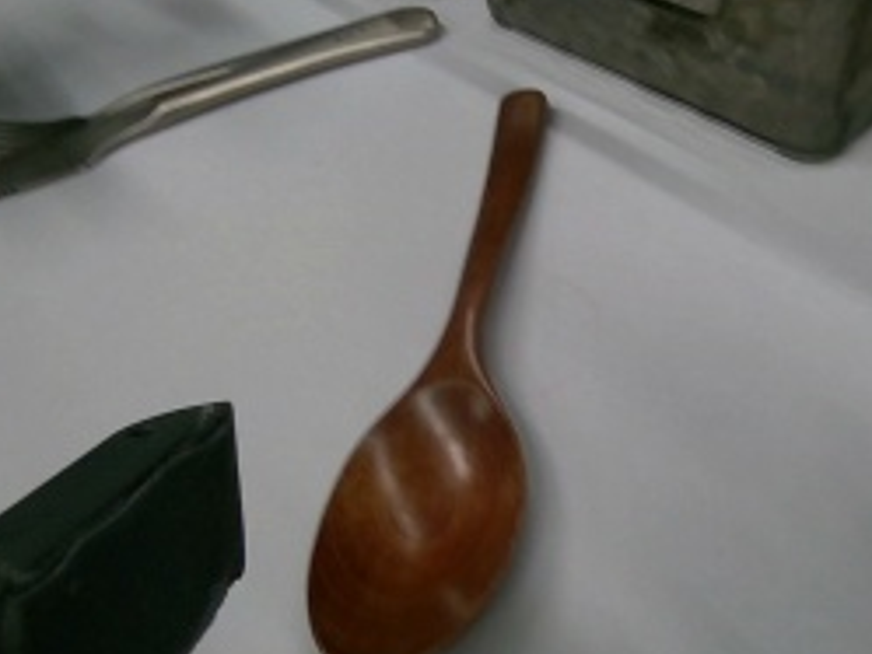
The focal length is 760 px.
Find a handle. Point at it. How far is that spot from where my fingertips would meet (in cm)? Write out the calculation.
Where the fingertips would meet: at (584, 429), depth: about 11.2 cm
Handle: at (393, 29), depth: about 28.0 cm
Ahead = object depth - fingertip depth = 28.0 - 11.2 = 16.8 cm
Right of the fingertips: about -5.6 cm
Down from the fingertips: about -13.5 cm
Total distance = sqrt(ahead^2 + right^2 + down^2) = sqrt(16.8^2 + (-5.6)^2 + (-13.5)^2) = 22.3 cm
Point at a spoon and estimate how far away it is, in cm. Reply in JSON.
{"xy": [425, 512], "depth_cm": 15.2}
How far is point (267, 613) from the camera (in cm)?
15.5
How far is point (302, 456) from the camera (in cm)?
17.7
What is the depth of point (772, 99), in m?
0.203
